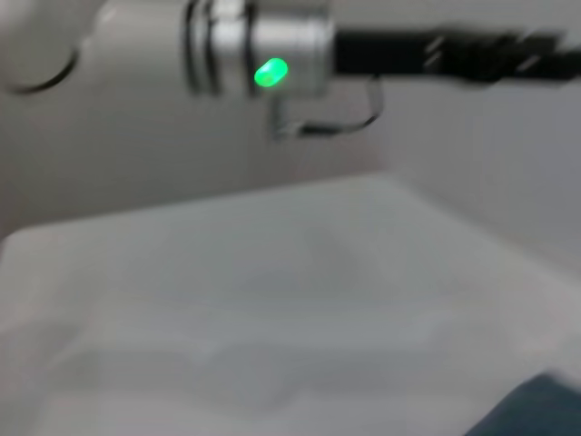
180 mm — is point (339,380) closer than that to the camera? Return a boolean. false
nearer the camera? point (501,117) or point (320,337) point (320,337)
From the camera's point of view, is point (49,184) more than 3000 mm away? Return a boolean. false
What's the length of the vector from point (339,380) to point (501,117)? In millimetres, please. 376
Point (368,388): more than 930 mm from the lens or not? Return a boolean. false
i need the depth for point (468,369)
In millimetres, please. 443
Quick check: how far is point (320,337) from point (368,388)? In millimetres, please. 74
